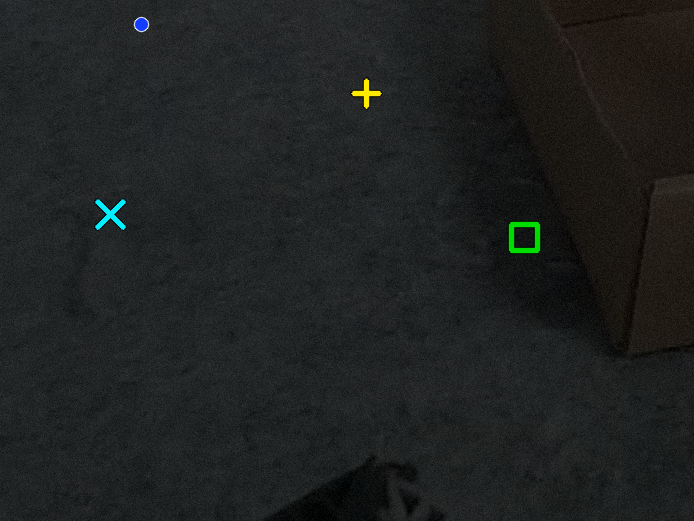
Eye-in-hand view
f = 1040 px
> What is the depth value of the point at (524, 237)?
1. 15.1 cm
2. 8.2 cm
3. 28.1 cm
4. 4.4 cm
3
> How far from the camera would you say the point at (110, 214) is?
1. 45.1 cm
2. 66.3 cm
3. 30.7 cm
3
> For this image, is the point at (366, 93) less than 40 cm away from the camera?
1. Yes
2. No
1
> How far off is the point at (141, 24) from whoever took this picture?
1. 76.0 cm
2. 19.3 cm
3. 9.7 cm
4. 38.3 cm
4
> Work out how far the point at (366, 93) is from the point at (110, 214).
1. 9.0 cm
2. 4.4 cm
1
